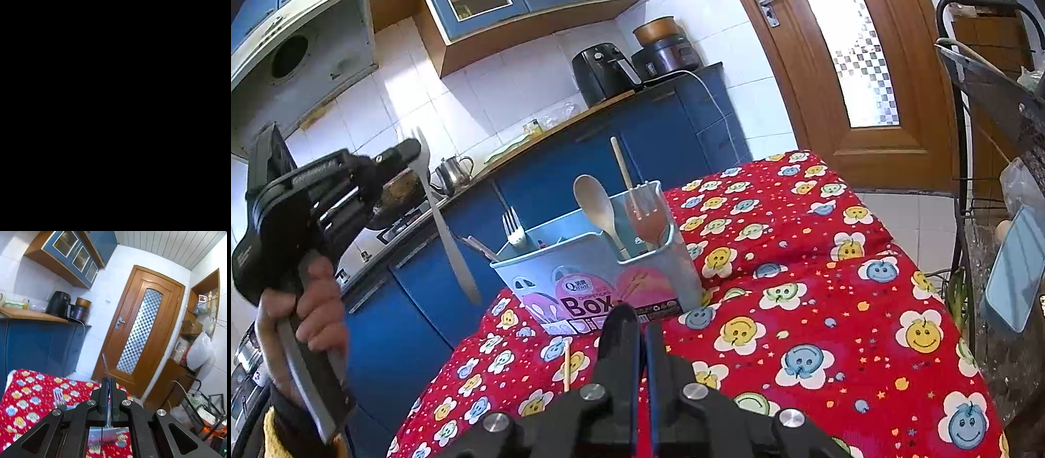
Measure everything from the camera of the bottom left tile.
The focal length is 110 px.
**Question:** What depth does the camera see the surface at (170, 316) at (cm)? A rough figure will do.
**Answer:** Approximately 143 centimeters.

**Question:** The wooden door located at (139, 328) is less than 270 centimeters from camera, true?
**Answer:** yes

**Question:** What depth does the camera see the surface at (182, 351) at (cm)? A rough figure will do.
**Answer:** Depth: 113 centimeters.

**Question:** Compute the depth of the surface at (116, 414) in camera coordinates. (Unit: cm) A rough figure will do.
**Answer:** Somewhere near 7 centimeters.

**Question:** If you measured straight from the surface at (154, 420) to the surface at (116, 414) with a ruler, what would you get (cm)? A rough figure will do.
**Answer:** Close to 3 centimeters.

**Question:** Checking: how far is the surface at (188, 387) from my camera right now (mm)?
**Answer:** 668 millimeters from the camera.

